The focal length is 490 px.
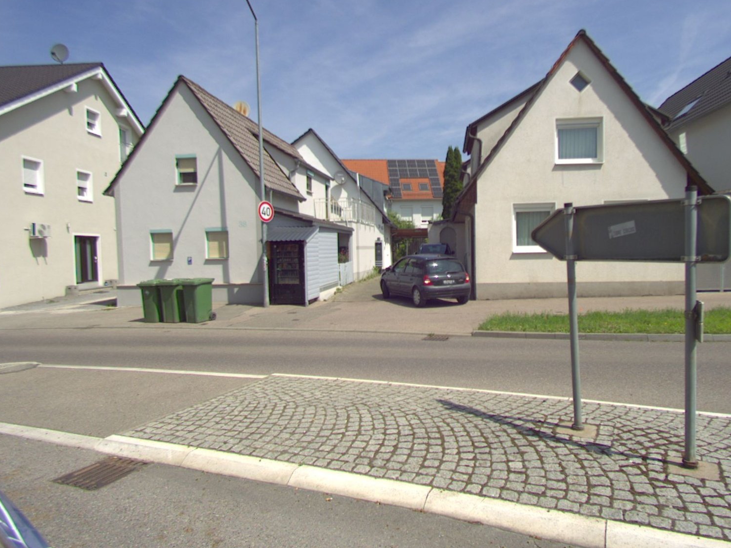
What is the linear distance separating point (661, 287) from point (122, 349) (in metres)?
14.0

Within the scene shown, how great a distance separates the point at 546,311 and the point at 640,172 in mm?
5522

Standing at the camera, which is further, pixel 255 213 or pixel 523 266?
pixel 255 213

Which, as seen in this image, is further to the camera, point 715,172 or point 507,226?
point 715,172

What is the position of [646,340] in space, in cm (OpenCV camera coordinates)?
(475, 110, 808)

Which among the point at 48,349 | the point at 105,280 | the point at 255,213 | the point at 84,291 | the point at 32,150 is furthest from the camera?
the point at 105,280

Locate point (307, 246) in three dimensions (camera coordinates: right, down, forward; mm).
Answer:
(-1678, -782, 14389)

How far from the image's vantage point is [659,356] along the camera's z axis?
6.72 metres

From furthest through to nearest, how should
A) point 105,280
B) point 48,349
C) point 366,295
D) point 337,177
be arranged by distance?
point 337,177 → point 105,280 → point 366,295 → point 48,349

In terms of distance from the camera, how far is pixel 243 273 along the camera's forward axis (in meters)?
15.8

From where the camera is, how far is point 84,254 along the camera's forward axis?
2176cm

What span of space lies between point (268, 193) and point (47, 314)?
25.8ft

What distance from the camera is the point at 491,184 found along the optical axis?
14498 mm

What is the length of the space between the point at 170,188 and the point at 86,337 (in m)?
6.11

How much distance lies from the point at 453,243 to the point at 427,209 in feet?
80.4

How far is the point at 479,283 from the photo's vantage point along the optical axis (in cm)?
1470

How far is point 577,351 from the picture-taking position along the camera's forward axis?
7500mm

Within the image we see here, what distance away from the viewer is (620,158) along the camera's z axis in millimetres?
13966

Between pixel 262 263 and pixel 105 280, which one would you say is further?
pixel 105 280

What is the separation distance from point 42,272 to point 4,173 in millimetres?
3676

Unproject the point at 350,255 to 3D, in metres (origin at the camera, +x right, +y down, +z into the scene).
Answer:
(-0.62, -0.79, 21.07)

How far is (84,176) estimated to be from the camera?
21748mm

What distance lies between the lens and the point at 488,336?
898 cm
